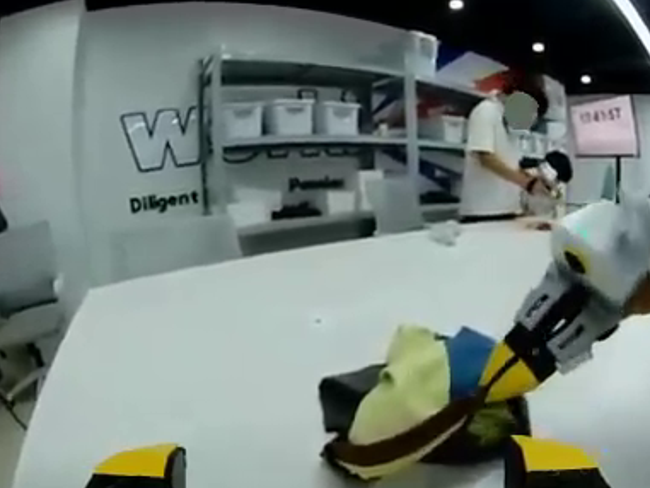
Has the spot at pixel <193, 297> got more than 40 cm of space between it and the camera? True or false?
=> true
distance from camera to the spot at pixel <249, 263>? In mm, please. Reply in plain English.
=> Looking through the camera, the spot at pixel <249, 263> is about 1075 mm away.
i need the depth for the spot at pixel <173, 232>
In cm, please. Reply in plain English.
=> Looking through the camera, the spot at pixel <173, 232> is about 113.8 cm away.
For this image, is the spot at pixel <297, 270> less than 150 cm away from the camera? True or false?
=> true
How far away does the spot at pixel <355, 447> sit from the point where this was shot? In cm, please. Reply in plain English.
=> The spot at pixel <355, 447> is at a depth of 23.5 cm.
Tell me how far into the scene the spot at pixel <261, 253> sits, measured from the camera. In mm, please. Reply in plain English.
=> From where the picture was taken, the spot at pixel <261, 253> is about 2860 mm away.
